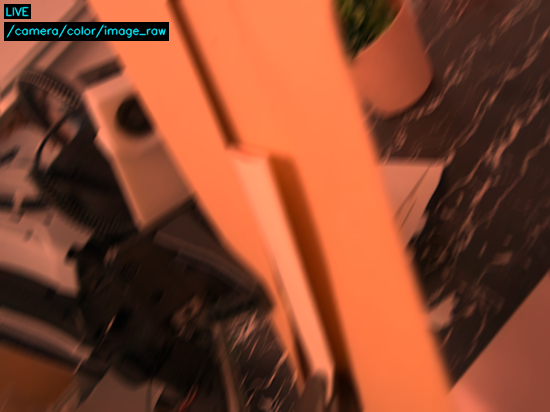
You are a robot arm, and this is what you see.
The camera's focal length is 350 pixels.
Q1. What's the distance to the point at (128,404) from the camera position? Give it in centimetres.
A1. 60.2

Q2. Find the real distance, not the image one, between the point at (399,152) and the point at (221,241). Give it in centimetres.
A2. 37.0

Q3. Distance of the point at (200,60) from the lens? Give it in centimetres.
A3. 8.7

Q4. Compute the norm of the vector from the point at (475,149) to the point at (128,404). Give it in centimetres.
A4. 62.1

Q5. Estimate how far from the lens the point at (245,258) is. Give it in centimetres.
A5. 15.6

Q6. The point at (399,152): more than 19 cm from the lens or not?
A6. yes

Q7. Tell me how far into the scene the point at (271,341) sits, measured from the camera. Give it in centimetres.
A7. 44.7

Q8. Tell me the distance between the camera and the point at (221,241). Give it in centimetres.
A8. 17.6

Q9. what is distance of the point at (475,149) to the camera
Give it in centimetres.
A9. 37.0

